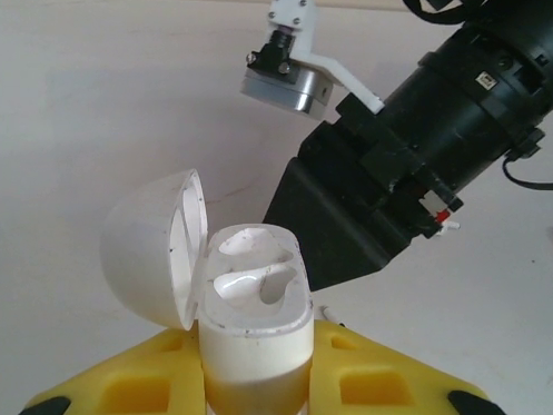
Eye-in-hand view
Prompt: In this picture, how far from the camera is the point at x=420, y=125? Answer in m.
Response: It's about 0.194 m away.

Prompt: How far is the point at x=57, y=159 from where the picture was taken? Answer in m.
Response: The point at x=57, y=159 sits about 0.311 m away.

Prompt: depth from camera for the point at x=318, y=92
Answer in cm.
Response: 22.5 cm, roughly.

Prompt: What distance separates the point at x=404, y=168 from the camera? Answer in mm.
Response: That's 175 mm.

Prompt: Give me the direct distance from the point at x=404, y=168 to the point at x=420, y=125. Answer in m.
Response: Around 0.031 m.

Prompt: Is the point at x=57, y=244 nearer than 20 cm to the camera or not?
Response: no

